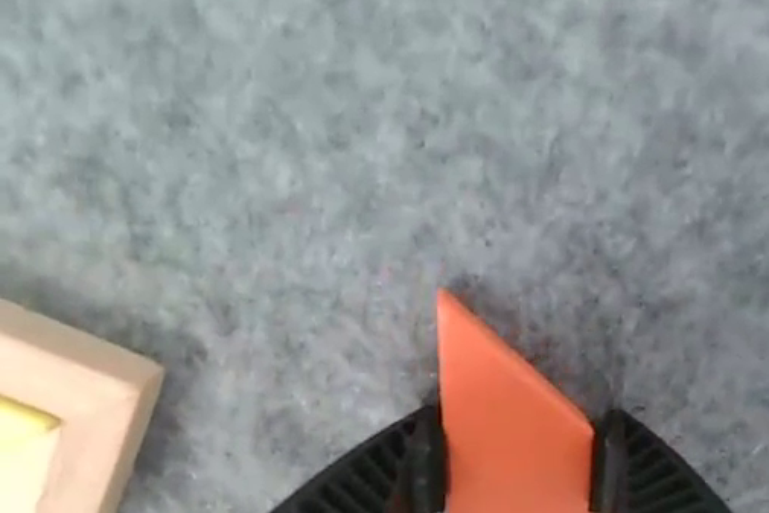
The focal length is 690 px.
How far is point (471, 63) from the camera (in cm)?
10.6
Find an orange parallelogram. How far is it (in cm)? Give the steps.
Position in the image: (515, 469)
Edge pixels: (448, 477), (591, 470)
Size in pixels = √((591 − 448)² + (477 − 470)²) = 143 px
True size ≈ 2.4 cm
Distance from the camera = focal length × true size / size in pixels = 690 × 2.4 / 143 = 11.6 cm
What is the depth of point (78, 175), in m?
0.108
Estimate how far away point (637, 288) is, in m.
0.119
